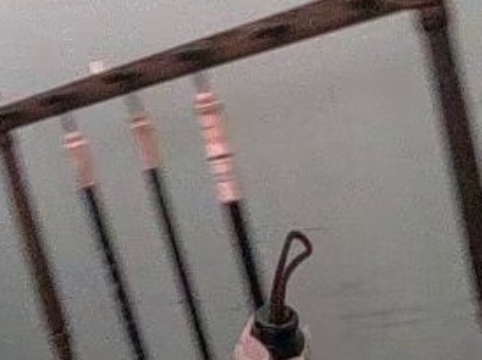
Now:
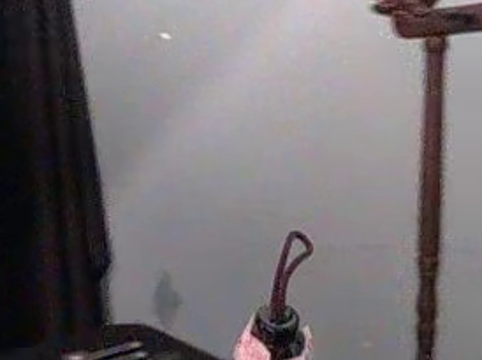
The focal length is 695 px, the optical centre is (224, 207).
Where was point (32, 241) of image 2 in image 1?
out of view
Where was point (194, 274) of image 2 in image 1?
out of view
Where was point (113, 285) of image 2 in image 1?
out of view
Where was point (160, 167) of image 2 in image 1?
out of view
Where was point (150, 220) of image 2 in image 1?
out of view
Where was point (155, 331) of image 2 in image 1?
out of view
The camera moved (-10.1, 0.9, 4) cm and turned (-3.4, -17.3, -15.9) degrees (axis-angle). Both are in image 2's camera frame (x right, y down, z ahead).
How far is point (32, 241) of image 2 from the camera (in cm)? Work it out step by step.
Match in image 1: out of view, so can't triangulate
Depth by eye ≈ 99.8 cm
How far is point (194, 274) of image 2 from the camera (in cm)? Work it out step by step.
Match in image 1: out of view, so can't triangulate
Depth by eye ≈ 83.2 cm
